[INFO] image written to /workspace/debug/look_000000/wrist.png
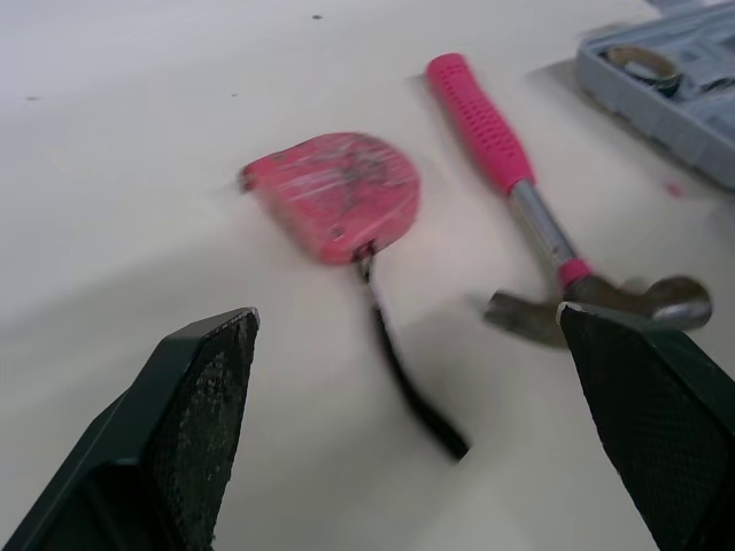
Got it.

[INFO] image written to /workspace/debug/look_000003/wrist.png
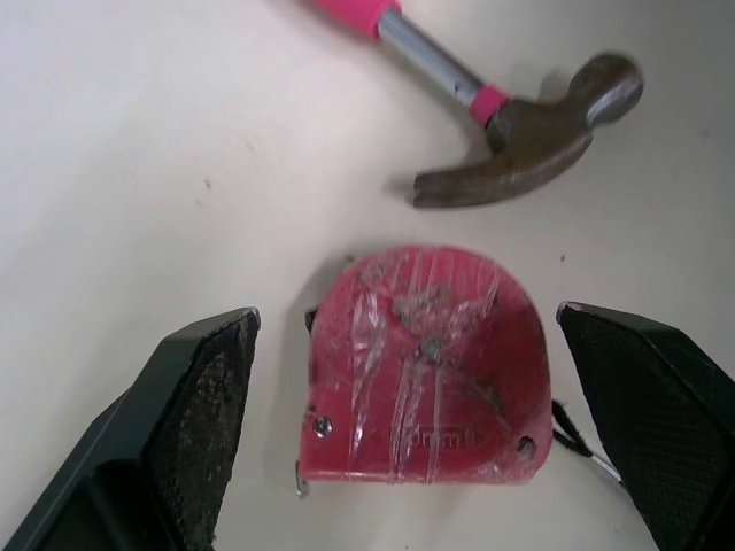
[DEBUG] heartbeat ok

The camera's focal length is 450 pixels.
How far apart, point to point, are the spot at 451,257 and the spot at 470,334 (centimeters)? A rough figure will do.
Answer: 2cm
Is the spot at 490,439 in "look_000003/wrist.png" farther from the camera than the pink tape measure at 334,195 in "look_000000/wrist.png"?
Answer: No
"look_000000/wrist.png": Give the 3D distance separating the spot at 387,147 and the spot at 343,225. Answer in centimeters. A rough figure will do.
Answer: 4cm
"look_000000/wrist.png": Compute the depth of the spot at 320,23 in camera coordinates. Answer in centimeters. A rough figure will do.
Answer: 26cm
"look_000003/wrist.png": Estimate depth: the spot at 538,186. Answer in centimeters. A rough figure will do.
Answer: 13cm
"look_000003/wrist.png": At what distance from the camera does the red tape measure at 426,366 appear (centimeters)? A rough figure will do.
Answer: 10cm
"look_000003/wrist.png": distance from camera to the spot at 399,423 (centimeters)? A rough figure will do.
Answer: 9cm
